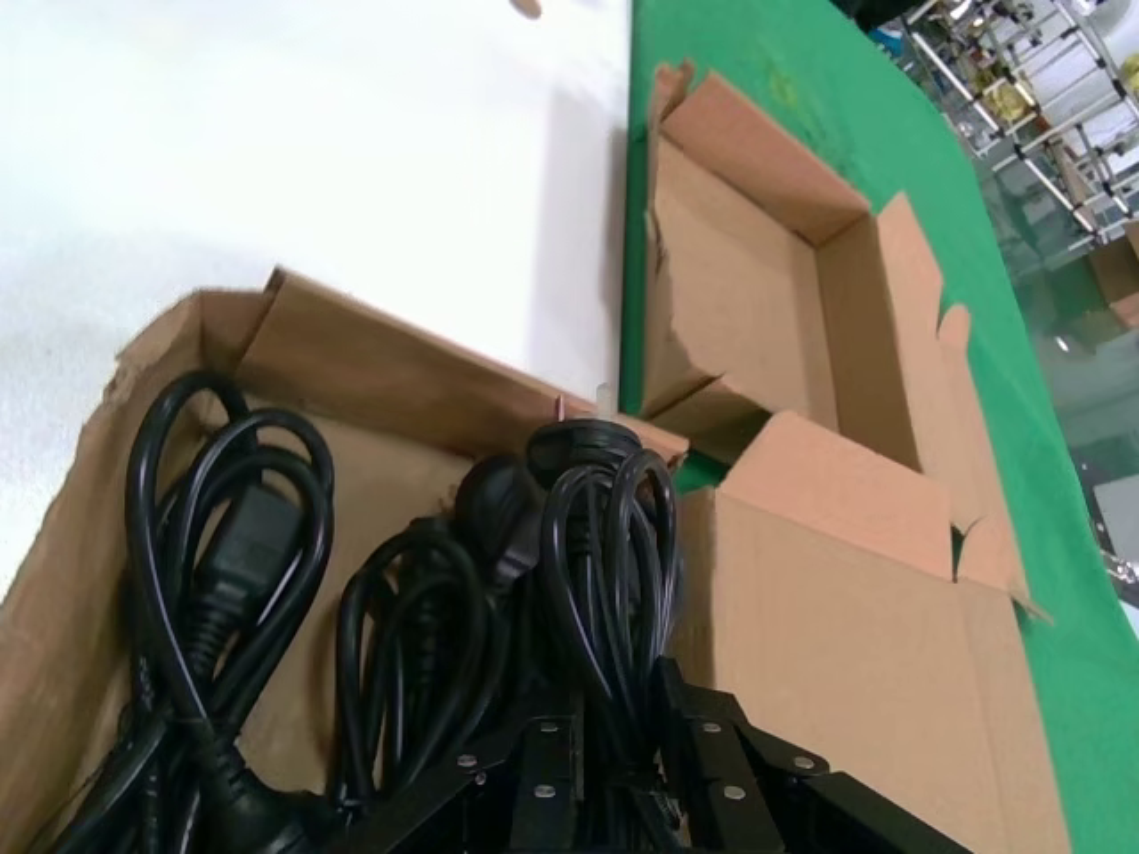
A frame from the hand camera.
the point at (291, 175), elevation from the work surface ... 0.0 cm
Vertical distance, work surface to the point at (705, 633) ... 4.3 cm
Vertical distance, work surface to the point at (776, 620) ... 4.8 cm
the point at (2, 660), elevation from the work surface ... 5.2 cm
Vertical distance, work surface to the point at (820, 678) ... 4.9 cm
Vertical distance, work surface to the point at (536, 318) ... 0.0 cm
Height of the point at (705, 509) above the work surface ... 4.3 cm
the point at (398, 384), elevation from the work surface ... 3.2 cm
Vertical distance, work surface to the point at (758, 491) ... 5.0 cm
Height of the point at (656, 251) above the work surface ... 4.1 cm
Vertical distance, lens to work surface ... 24.6 cm
